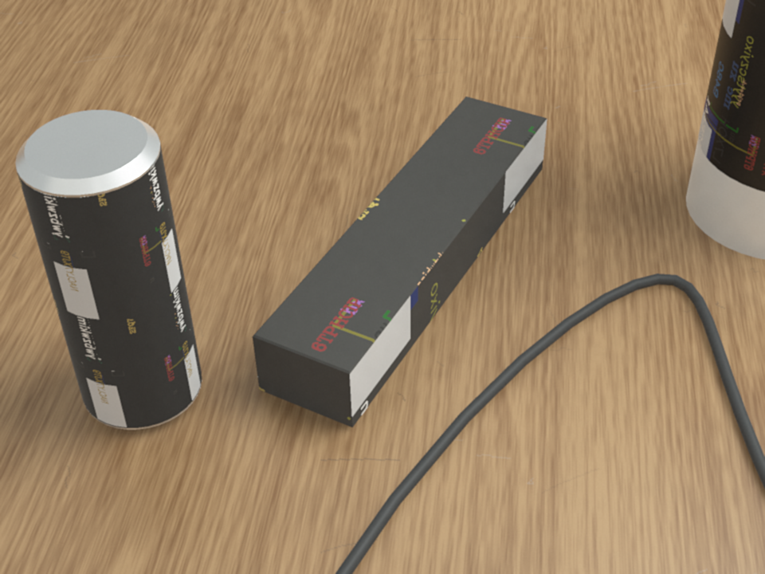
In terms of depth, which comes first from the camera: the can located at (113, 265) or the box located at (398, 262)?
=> The can
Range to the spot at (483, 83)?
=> 0.69 m
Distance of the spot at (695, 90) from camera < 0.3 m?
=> No
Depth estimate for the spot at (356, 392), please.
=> 0.48 m
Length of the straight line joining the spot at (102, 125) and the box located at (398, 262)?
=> 0.15 m
